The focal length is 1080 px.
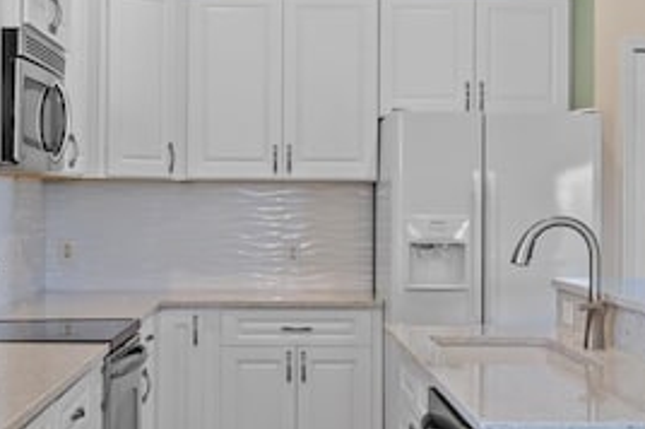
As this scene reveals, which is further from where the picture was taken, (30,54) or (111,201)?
(111,201)

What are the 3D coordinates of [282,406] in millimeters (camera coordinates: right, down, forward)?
(-177, 846, 4769)

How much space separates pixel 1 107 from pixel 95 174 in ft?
5.30

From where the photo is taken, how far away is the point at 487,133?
4.55 metres

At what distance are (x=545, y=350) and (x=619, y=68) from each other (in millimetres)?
2004

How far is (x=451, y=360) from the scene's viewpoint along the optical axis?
2.90 m

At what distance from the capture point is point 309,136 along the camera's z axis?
198 inches

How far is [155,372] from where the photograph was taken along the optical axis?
15.4 feet

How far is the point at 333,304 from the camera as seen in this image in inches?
188

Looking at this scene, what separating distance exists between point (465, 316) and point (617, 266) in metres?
0.76

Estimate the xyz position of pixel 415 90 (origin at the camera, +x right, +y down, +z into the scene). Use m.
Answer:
(0.43, -0.57, 5.01)

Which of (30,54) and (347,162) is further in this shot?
(347,162)

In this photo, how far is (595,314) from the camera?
3.05 meters

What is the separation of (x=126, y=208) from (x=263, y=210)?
2.24 feet

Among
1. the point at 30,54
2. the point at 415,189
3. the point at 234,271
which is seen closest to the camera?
the point at 30,54

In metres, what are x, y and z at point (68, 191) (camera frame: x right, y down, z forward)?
(-1.26, -0.11, 5.32)

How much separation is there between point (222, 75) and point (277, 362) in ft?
4.42

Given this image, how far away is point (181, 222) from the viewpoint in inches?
210

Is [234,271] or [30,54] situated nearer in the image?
[30,54]

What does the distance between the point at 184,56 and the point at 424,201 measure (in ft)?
4.40

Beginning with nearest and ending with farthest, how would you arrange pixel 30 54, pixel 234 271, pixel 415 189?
pixel 30 54, pixel 415 189, pixel 234 271

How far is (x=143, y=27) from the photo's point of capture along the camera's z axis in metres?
4.88

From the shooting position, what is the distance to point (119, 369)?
3.37 metres
